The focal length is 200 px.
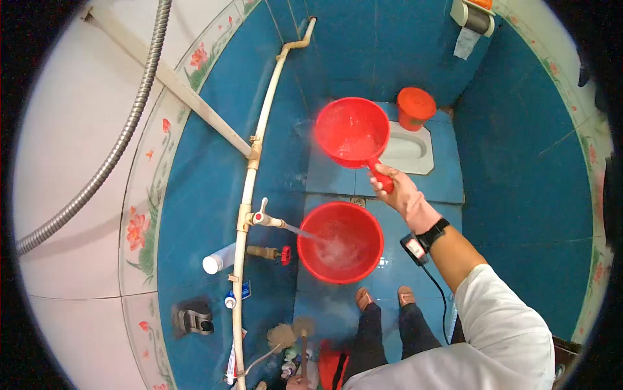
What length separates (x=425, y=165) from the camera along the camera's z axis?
1114mm

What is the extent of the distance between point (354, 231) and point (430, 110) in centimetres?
83.2

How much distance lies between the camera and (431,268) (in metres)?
0.33

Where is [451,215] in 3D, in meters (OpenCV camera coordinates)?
(0.842, 0.076, 1.032)

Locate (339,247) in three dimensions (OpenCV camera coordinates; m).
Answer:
(0.116, 0.222, 0.983)

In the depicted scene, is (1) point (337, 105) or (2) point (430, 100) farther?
(2) point (430, 100)

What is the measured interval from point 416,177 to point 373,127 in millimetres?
715

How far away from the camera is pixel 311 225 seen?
2.797ft

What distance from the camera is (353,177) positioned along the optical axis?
119.6 cm

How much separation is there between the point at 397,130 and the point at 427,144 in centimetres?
23.2

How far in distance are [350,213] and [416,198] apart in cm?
49.3

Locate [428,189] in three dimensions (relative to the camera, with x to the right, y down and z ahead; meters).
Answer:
(0.698, -0.090, 1.101)

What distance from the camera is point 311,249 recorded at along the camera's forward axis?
100.5cm

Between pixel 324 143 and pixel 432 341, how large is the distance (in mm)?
941

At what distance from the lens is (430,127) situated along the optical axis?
44.37 inches

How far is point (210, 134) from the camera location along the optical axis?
0.35 metres

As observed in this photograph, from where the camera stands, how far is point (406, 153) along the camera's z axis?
1.18 meters

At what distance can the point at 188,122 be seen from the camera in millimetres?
282

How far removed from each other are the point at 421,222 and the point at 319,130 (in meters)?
0.38
